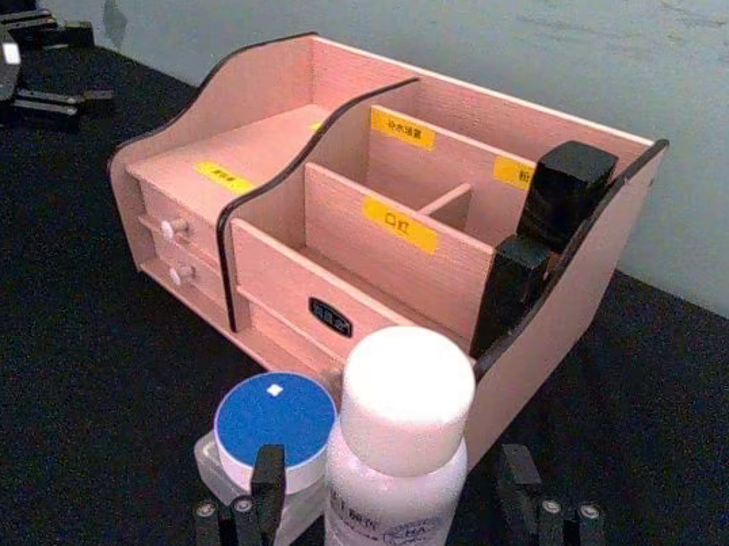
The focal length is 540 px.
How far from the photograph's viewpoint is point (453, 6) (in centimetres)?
43.8

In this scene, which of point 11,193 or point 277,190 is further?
point 11,193

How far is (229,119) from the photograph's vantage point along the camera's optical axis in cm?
40.0

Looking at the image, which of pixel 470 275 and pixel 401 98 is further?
pixel 401 98

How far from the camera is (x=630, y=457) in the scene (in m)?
0.290

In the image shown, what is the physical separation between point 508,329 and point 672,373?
187 millimetres

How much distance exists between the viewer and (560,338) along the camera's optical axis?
30.3 cm

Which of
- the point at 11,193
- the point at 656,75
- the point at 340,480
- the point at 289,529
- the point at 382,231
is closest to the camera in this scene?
the point at 340,480

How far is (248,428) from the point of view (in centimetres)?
22.8

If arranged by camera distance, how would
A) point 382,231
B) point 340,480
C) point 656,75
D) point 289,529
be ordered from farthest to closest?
point 656,75, point 382,231, point 289,529, point 340,480

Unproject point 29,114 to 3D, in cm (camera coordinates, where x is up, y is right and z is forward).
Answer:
(10.3, -21.7, 34.7)

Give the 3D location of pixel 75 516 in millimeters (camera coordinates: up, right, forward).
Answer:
(-116, -138, 249)

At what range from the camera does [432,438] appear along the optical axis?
13.3cm

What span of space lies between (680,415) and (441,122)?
0.799ft

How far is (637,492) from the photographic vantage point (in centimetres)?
27.3

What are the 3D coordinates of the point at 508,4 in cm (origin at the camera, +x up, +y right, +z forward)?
(20.3, 10.9, 40.8)

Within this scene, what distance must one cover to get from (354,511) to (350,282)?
0.185 meters

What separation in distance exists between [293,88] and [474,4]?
0.158 meters

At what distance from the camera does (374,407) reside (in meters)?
0.133

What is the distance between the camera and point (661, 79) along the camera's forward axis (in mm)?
363

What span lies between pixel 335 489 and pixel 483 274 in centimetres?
14.0

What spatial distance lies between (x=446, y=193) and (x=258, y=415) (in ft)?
0.590

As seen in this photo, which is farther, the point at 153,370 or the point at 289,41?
the point at 289,41
